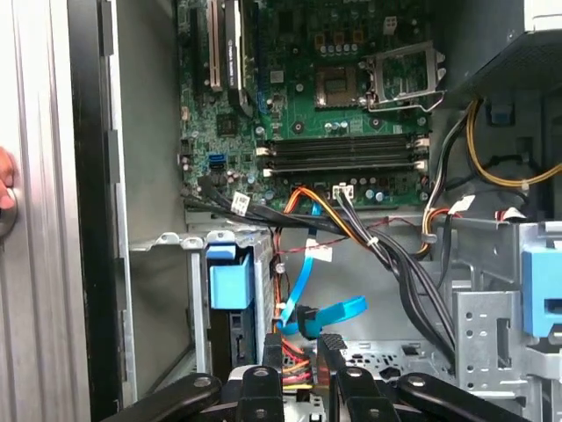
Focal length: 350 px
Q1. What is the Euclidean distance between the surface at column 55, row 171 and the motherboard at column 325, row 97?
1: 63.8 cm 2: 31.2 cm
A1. 2

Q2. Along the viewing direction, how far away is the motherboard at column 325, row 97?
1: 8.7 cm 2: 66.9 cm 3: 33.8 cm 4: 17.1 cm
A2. 3

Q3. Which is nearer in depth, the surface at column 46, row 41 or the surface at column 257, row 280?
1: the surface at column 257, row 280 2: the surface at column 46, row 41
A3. 1

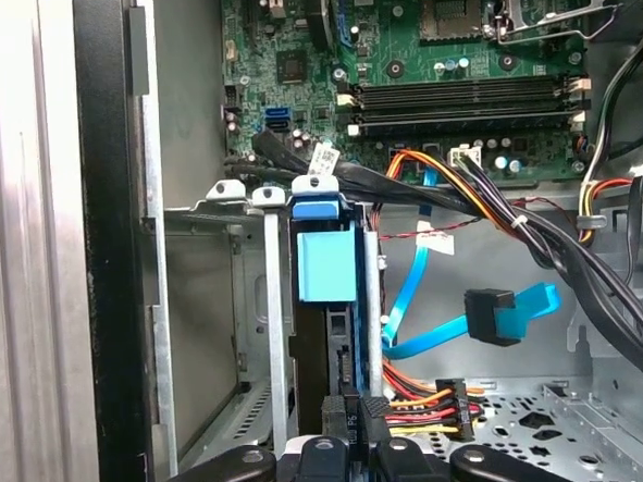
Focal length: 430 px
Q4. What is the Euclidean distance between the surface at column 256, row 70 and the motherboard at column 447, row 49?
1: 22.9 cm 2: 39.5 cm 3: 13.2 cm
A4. 3

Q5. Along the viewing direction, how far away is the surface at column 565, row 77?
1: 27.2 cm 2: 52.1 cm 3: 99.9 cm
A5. 1

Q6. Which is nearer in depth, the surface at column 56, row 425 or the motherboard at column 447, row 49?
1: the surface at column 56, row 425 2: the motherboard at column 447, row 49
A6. 2

